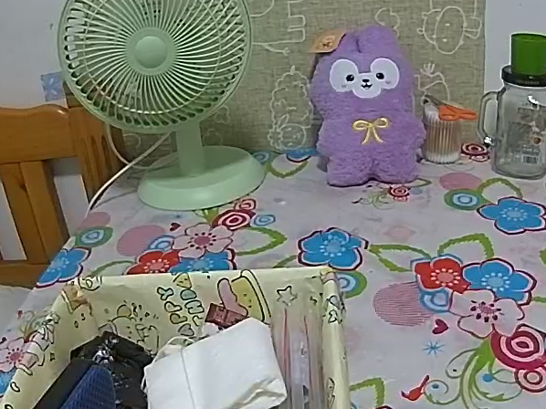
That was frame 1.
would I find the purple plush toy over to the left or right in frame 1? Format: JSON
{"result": "right"}
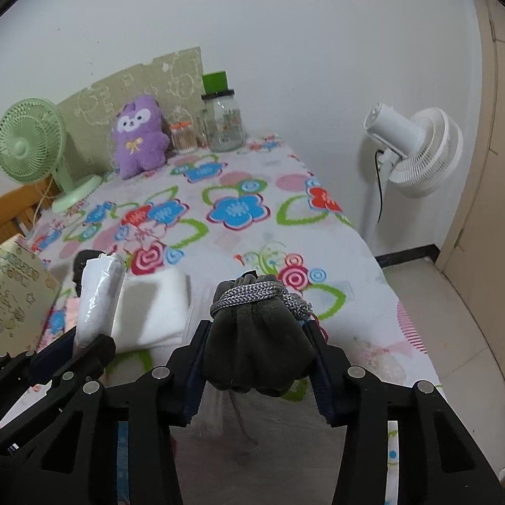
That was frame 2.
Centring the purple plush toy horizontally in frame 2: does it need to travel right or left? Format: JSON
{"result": "right"}
